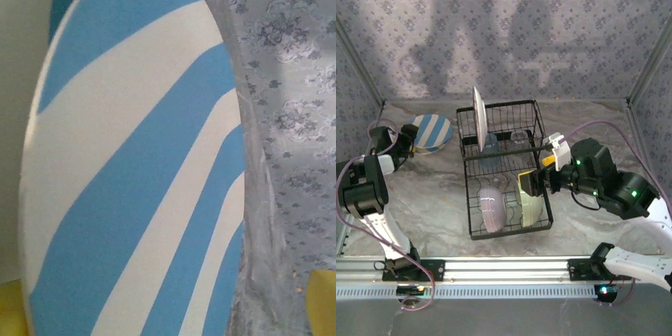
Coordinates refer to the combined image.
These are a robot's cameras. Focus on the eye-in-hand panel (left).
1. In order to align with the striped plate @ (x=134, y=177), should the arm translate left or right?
Going by the photo, left.
